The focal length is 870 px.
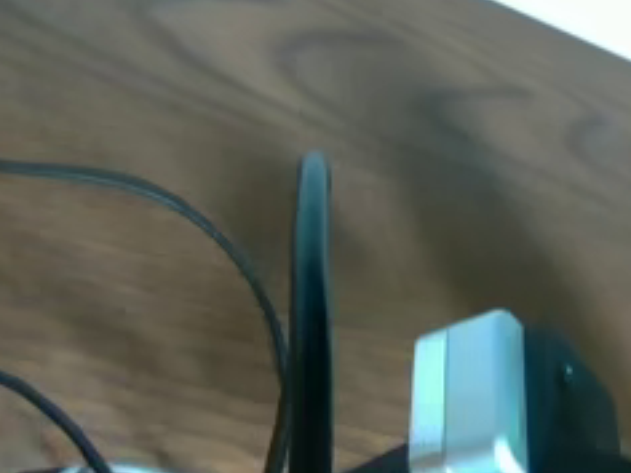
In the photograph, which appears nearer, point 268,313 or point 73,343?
point 73,343

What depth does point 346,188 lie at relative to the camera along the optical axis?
51.2cm

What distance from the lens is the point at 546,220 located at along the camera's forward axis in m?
0.597

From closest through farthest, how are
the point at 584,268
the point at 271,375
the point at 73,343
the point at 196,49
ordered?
the point at 73,343
the point at 271,375
the point at 196,49
the point at 584,268

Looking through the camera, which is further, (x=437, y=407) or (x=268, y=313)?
(x=268, y=313)

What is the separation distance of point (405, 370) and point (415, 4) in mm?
251

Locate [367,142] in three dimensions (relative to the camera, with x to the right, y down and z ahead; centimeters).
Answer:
(3.1, -5.6, 53.1)

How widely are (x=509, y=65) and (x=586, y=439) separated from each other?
46.7 cm

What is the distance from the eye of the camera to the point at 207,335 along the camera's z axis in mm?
439

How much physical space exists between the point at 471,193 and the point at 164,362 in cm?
24.3

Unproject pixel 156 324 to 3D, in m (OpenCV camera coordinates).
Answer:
(-0.078, 0.044, 0.426)

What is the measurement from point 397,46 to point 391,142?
71 millimetres

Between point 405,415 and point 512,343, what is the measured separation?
0.309 metres

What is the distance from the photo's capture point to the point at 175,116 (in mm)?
466

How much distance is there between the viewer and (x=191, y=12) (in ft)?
1.610

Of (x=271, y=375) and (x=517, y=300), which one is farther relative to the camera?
(x=517, y=300)

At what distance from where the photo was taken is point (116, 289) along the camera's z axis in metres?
0.420

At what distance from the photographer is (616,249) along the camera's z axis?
2.061 ft

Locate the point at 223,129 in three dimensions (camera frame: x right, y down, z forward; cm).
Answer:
(-5.1, -5.8, 48.0)

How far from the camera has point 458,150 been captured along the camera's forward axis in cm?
57.2

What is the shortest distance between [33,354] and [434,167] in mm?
279

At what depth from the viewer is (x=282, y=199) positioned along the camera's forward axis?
0.487 meters

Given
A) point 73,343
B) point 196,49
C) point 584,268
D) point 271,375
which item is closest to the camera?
point 73,343
